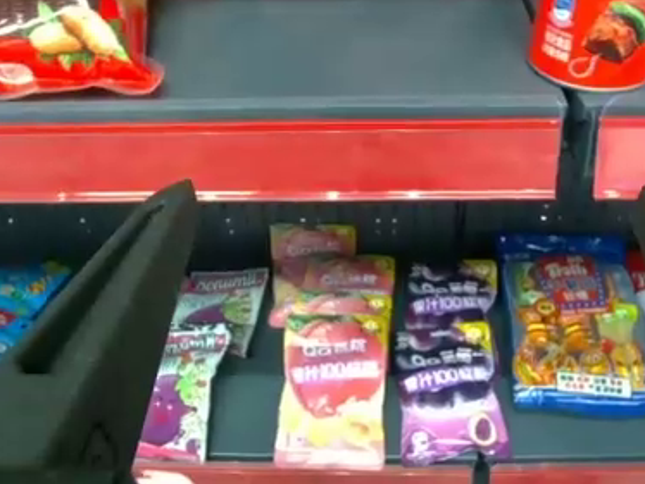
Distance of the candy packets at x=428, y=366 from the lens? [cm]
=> 62.2 cm.
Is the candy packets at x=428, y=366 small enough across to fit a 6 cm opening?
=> No.
